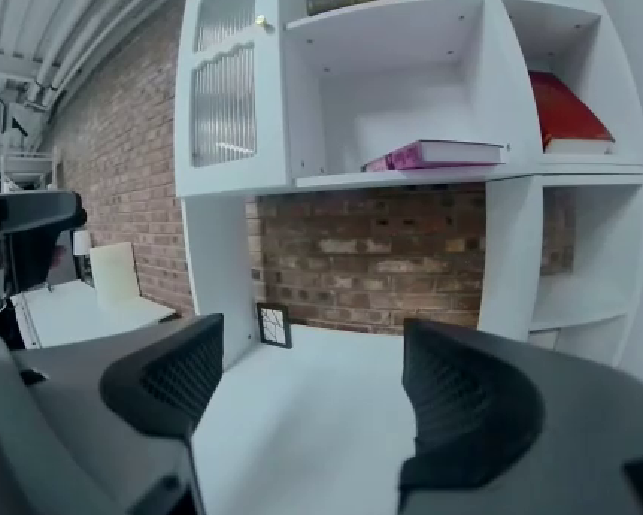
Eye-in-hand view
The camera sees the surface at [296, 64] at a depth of 35.9 centimeters.
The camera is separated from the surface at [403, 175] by 32.1 centimeters.
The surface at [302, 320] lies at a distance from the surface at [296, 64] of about 77.4 centimeters.
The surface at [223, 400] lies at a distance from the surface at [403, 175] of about 65.7 centimeters.
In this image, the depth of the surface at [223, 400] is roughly 52.8 centimeters.
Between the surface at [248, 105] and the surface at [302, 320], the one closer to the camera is the surface at [248, 105].
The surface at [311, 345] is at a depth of 73.1 centimeters.
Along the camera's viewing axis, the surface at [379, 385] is 57.4 centimeters out.
